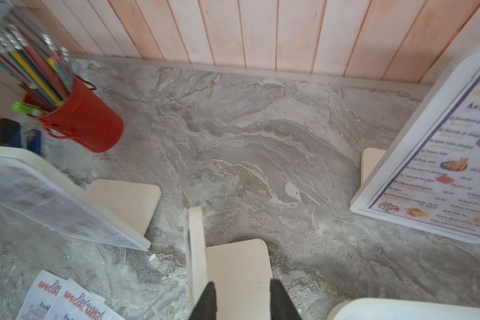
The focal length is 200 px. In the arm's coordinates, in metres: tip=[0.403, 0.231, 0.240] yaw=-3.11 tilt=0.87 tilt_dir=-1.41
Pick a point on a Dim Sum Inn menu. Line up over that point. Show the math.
Dim Sum Inn menu: pixel (468, 184)
Going straight down, the gripper lands at: (268, 276)
Offset right in the image ~ 0.222 m
Offset up in the image ~ 0.089 m
Image right, in the arm's axes = (cos(yaw), sin(yaw)) = (cos(-3.11), sin(-3.11)) = (-1.000, -0.032)
Image up, in the arm's axes = (-sin(yaw), cos(yaw)) = (0.032, -1.000)
Move = offset right * image right + offset up * image up = 0.222 * (-1.000, -0.032) + 0.089 * (0.032, -1.000) = (-0.219, -0.096) m
New position = tip + move = (0.403, 0.231) + (-0.219, -0.096) = (0.184, 0.135) m
Distance to move = sqrt((-0.219)**2 + (-0.096)**2) = 0.239 m
Lined up already (within 0.02 m)? 0.239 >= 0.02, so no
